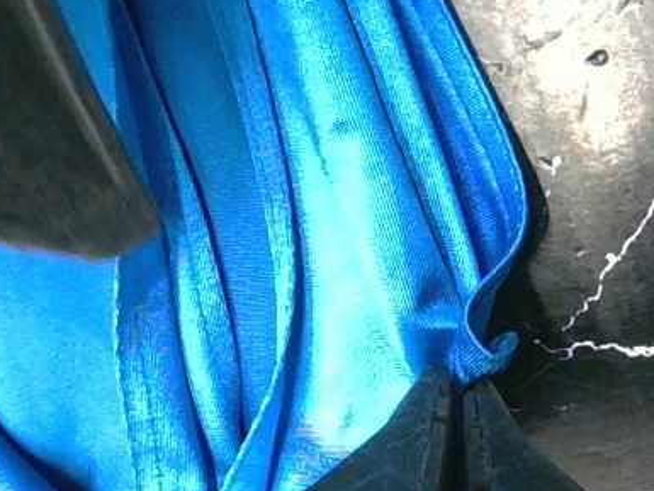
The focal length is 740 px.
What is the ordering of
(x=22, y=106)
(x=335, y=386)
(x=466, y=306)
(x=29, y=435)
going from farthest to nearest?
(x=29, y=435), (x=335, y=386), (x=466, y=306), (x=22, y=106)

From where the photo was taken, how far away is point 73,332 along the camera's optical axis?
19.4cm

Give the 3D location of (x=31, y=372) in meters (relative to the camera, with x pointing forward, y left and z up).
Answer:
(0.202, 0.074, -0.033)

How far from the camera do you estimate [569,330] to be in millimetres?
143

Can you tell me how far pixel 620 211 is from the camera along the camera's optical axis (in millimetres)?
133

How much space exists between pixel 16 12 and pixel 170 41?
0.057m

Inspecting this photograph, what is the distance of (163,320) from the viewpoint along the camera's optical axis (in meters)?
0.179

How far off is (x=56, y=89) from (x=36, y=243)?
2.4 centimetres

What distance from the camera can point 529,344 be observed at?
14.8 centimetres

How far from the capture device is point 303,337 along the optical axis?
16.4cm

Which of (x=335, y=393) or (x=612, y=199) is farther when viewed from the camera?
(x=335, y=393)

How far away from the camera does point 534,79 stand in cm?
13.6

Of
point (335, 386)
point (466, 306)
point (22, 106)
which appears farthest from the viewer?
point (335, 386)

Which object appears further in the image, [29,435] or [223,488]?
[29,435]

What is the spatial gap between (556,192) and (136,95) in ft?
0.298

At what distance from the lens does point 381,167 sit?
0.144 m

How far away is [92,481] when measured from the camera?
0.201 meters

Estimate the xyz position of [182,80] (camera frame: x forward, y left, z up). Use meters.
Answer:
(0.165, 0.029, 0.034)

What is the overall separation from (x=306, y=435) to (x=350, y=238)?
0.156 ft

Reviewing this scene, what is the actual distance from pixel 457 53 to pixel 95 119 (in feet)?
0.212

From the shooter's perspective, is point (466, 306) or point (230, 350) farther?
point (230, 350)

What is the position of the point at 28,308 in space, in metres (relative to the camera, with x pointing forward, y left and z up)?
(0.199, 0.073, -0.016)
